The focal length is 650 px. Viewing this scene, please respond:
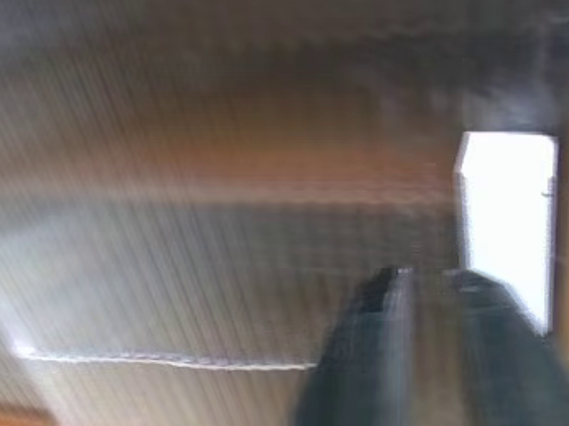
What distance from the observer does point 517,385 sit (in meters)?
0.079

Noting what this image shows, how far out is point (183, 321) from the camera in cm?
27.1

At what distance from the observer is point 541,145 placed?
0.530 feet

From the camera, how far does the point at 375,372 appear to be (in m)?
0.091

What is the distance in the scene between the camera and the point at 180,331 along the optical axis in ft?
0.902

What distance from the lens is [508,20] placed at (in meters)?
0.157

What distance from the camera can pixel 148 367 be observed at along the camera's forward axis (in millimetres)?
294

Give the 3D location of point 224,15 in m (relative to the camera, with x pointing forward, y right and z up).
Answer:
(0.189, -0.017, 0.056)

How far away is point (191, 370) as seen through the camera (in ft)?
0.938

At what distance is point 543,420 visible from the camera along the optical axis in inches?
2.85
